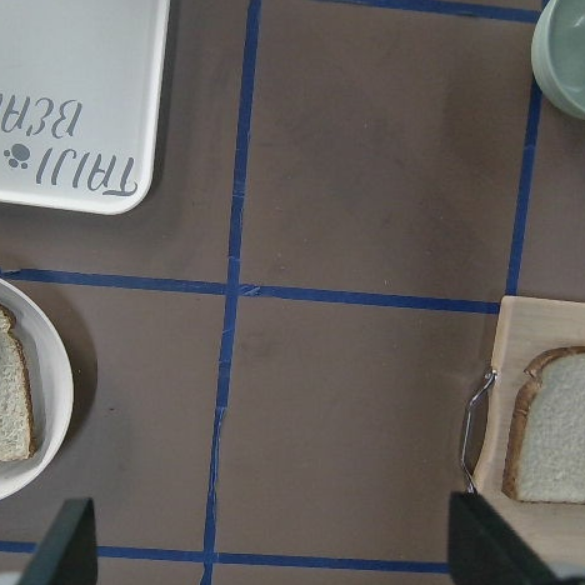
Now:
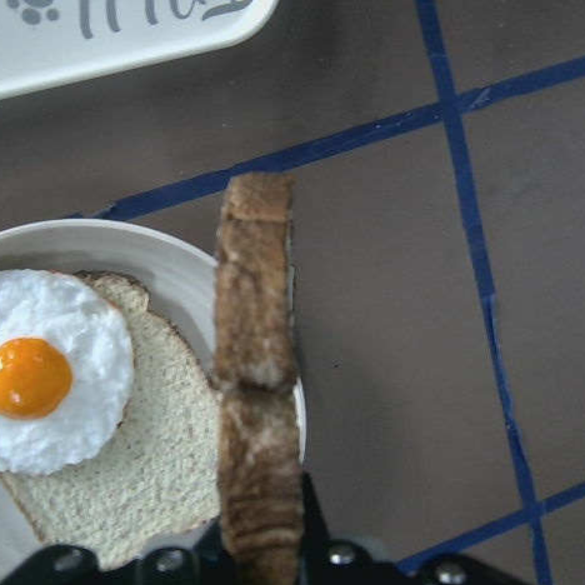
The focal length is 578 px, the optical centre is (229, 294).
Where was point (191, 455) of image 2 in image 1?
[0, 420]
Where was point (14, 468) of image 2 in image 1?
out of view
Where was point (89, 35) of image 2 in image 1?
[38, 182]
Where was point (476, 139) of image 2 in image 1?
[243, 313]
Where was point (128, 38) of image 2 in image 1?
[58, 190]
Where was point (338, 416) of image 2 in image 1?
[102, 439]
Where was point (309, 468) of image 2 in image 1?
[74, 462]
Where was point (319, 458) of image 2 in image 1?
[82, 459]
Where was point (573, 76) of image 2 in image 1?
[317, 300]
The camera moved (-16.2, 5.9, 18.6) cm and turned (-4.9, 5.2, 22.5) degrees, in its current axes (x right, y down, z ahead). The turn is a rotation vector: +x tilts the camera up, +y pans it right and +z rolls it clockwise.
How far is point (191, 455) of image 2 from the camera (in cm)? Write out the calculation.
In image 1: (0, 420)
Lens distortion: small
With the camera's turn undone = (0, 420) rotated by (4.9, -5.2, -22.5) degrees = (2, 463)
Parallax in x = 2 - 191 = -189 px
Pixels from centre = 2 - 229 = -227 px
Depth = (focal length * move right - pixels from centre * move ahead) / parallax = (578 * (-16.2) - (-227) * 18.6) / (-189) = (-9363.6 - (-4222.2)) / (-189) = -5141.4 / (-189) = 27.2 cm
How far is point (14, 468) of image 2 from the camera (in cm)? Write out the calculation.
In image 1: out of view, so can't triangulate
Estimated depth ~ 25.3 cm
